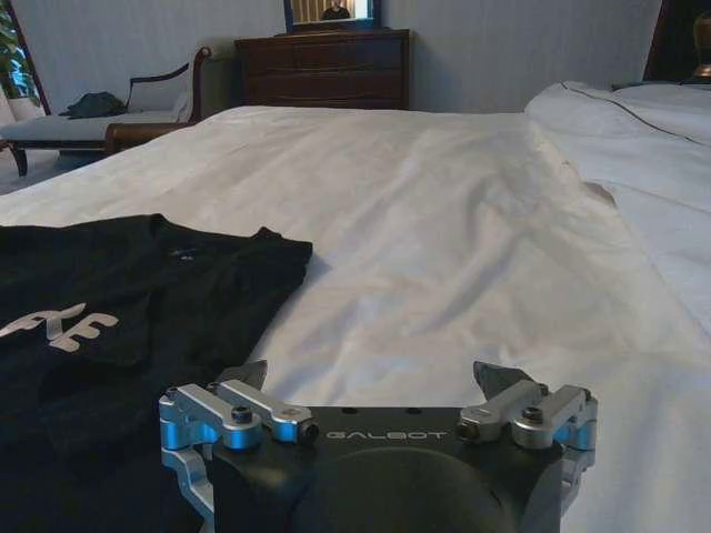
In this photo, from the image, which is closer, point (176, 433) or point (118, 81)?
point (176, 433)

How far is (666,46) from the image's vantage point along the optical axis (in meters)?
2.726

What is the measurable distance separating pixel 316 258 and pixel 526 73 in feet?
10.424

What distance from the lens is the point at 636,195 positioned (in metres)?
0.519

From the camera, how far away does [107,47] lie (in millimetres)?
3564

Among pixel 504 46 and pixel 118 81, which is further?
pixel 118 81

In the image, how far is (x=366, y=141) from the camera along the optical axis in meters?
1.003

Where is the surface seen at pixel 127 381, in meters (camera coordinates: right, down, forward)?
(-0.169, 0.085, 0.328)

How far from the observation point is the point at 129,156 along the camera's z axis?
1.043 m

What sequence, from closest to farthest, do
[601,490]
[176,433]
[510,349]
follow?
[176,433] < [601,490] < [510,349]

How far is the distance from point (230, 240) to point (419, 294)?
24.8 cm

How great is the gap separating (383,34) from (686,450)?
2900 mm

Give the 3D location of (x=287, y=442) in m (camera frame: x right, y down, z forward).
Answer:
(-0.018, 0.049, 0.121)

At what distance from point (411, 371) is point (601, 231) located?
15.10 inches

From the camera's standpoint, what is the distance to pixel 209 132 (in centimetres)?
122.5

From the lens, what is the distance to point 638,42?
2.865 meters

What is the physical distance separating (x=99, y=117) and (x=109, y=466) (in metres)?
3.782

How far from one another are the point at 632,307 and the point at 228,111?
1.460m

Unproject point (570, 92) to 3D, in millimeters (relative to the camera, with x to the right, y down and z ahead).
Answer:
(582, -466, 1139)

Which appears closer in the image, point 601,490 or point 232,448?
point 232,448

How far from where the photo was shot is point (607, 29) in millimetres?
2863

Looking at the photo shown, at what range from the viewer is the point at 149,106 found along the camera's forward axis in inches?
142.25

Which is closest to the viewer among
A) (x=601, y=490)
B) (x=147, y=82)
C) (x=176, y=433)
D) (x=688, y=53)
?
(x=176, y=433)
